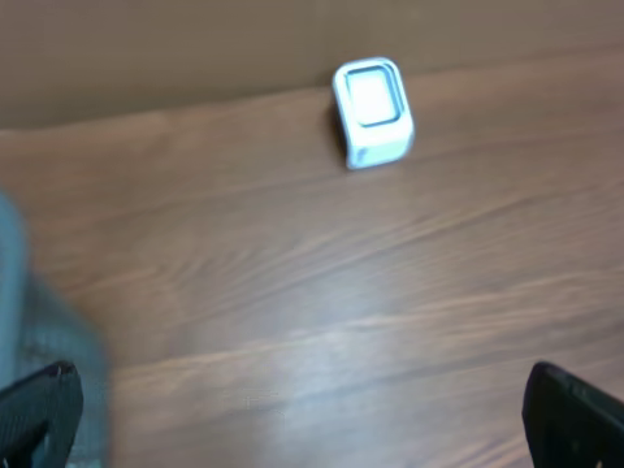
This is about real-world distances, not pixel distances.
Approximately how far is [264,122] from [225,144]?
71mm

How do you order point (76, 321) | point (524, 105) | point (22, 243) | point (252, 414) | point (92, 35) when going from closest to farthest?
point (22, 243), point (76, 321), point (252, 414), point (92, 35), point (524, 105)

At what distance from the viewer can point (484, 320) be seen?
1.765ft

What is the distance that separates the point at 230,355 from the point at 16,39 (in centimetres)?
46.4

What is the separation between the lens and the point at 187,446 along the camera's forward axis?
45.5cm

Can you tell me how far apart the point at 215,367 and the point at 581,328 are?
45.9cm

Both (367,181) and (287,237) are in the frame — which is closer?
(287,237)

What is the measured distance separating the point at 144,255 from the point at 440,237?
0.40m

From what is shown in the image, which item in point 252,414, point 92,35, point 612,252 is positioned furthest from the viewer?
point 612,252

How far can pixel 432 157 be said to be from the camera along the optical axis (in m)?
0.64

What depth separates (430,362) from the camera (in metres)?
0.51

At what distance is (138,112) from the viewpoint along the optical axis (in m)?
0.64

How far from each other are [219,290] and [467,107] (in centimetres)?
48.0

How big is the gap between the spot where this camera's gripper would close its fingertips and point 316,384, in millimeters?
421

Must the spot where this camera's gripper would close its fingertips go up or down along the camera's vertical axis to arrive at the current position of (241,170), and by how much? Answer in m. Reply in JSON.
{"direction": "up", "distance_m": 0.125}

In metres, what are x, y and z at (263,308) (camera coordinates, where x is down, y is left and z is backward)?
(0.093, 0.061, -0.525)

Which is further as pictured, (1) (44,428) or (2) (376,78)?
(2) (376,78)

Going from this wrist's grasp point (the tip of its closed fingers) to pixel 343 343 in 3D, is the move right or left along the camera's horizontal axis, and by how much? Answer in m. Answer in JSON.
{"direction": "right", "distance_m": 0.043}

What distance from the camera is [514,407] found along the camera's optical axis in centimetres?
9.2

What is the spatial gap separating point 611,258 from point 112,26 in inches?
28.35

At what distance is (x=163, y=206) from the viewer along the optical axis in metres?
0.57

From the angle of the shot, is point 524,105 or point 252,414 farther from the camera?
point 524,105

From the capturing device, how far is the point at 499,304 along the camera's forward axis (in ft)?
1.80

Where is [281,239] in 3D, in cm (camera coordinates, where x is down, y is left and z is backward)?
(0.8, 4.1, -56.4)

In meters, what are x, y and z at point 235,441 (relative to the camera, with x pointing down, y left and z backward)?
(0.229, 0.084, -0.461)

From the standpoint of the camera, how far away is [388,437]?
0.47 m

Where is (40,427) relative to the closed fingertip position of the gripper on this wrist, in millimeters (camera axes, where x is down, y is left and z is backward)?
(1, 44, 21)
